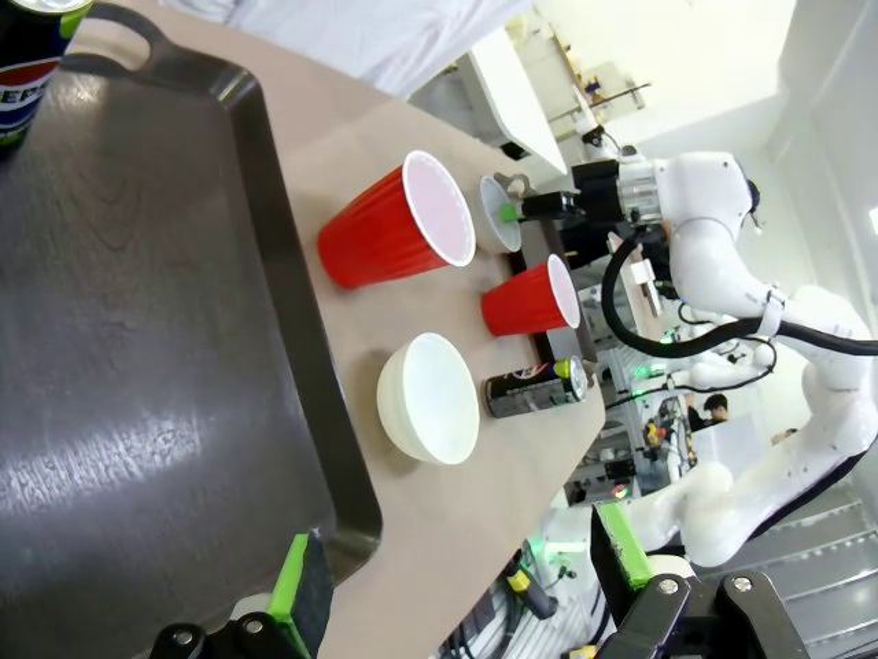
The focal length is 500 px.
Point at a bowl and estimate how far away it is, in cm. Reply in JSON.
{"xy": [428, 401], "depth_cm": 42.6}
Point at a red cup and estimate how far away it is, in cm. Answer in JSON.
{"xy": [406, 227], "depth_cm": 34.8}
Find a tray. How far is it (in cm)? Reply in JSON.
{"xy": [179, 433], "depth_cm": 26.1}
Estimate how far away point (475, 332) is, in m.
0.596
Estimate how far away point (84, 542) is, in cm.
19.1
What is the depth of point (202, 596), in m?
0.240
